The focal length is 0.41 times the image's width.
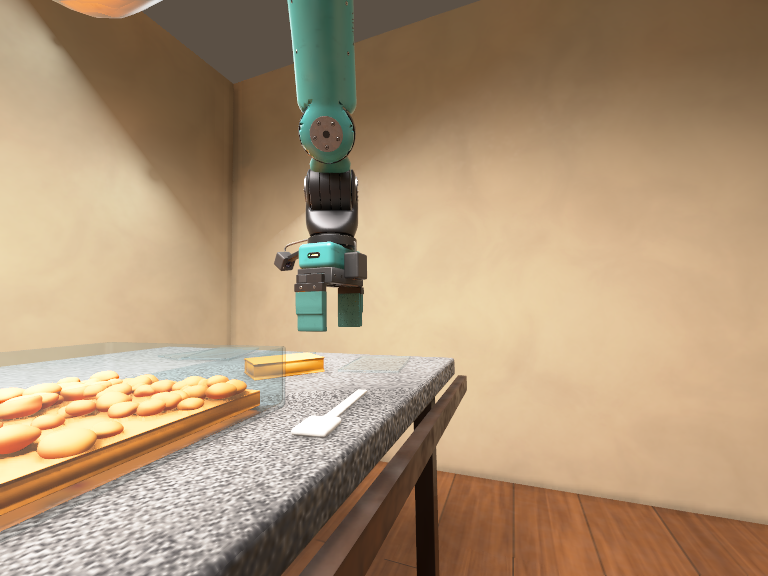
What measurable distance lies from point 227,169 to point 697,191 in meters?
2.684

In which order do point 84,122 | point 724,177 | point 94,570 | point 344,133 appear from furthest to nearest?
1. point 84,122
2. point 724,177
3. point 344,133
4. point 94,570

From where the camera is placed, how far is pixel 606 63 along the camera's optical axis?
158.0 centimetres

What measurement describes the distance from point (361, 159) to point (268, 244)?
0.848m

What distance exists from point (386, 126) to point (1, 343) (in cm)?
204.1

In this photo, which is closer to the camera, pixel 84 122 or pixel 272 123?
pixel 84 122

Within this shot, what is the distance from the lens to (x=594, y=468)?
1.518 m

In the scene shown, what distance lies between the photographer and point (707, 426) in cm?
138.1

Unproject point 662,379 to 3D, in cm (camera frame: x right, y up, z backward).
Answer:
(121.4, -39.9, -144.3)

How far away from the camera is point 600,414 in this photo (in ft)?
4.987

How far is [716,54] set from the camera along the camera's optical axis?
1430 mm

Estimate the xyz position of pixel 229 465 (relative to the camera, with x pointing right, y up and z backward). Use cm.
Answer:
(-14.7, -16.8, -31.4)

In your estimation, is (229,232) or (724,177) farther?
(229,232)

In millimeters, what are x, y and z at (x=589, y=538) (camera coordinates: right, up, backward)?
(771, -939, -1242)

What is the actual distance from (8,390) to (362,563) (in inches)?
20.31

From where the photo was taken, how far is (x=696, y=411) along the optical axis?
1.396 metres

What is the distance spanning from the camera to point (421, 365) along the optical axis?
2.735 feet

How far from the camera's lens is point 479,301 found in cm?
173.9

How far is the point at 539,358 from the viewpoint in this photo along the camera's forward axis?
1.623m

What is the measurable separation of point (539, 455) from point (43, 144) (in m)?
2.655

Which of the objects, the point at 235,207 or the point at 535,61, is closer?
the point at 535,61

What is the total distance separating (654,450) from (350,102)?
185.1 cm

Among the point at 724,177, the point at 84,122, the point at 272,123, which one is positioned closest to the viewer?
the point at 724,177
